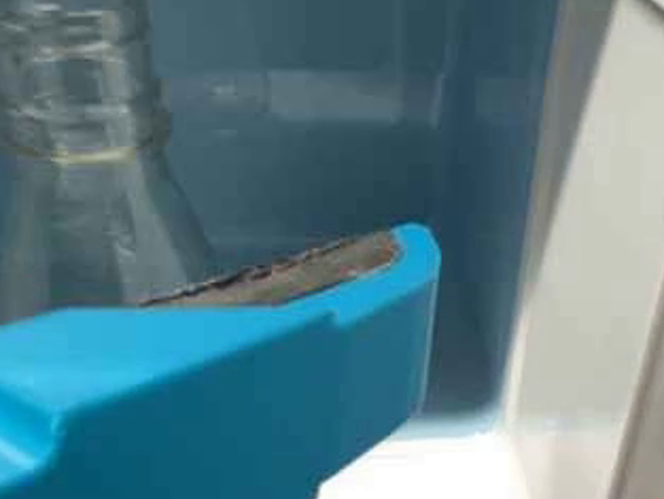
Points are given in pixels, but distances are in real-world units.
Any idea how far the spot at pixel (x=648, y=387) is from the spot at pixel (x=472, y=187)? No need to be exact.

16 centimeters.

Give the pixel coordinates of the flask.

(x=71, y=160)

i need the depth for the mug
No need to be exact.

I don't see any mug in this image.

